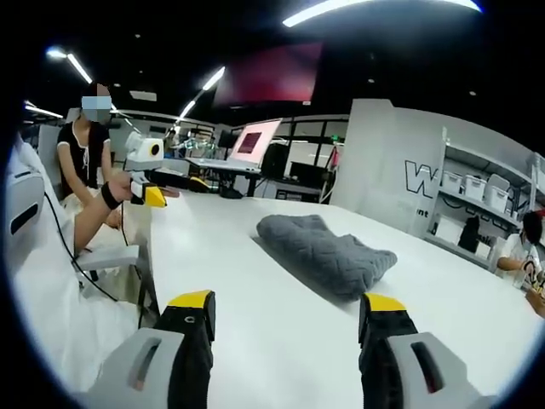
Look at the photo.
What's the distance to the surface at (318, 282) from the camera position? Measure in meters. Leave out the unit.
0.254
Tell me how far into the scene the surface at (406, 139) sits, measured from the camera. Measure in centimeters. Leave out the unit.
212.1
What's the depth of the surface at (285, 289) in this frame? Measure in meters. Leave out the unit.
0.230
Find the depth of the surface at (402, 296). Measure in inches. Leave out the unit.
9.8
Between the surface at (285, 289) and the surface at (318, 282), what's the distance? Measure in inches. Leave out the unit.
2.2
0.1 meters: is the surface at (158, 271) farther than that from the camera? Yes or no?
Yes.
